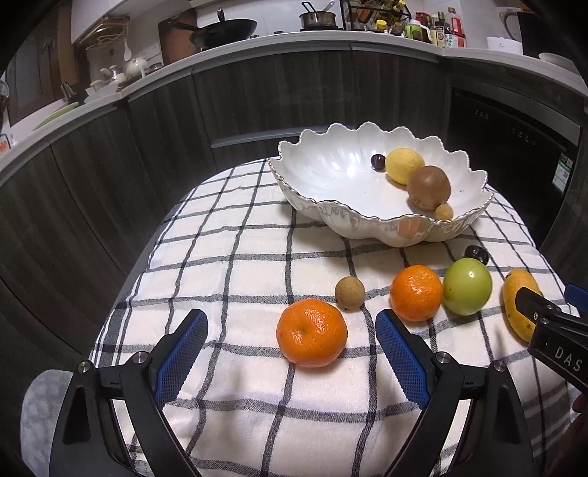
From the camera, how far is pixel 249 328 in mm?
177

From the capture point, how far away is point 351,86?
0.65 m

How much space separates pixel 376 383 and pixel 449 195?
0.23 m

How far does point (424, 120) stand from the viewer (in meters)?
0.69

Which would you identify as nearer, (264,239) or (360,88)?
(264,239)

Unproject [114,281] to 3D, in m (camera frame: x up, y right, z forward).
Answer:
(-0.132, -0.727, 0.711)

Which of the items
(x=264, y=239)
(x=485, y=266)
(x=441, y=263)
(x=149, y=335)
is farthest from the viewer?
(x=264, y=239)

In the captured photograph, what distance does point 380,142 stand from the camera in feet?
1.14

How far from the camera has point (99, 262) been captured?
63.3 centimetres

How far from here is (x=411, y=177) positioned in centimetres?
24.5

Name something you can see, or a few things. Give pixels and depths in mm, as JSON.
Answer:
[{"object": "small brown longan", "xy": [349, 293], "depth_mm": 171}, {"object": "checked cloth", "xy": [228, 257], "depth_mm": 242}, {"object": "glossy green apple", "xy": [466, 286], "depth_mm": 136}, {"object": "scalloped white bowl", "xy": [330, 212], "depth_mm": 183}]

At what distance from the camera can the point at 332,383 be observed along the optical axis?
137 mm

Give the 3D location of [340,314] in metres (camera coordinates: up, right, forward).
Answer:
(-0.044, 0.032, 0.145)

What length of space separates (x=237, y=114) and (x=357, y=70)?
1.583 ft

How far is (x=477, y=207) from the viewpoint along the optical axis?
16.7 centimetres

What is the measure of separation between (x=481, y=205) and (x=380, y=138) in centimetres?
23.1

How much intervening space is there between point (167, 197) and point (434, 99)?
131.6 cm

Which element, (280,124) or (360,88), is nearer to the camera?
(360,88)
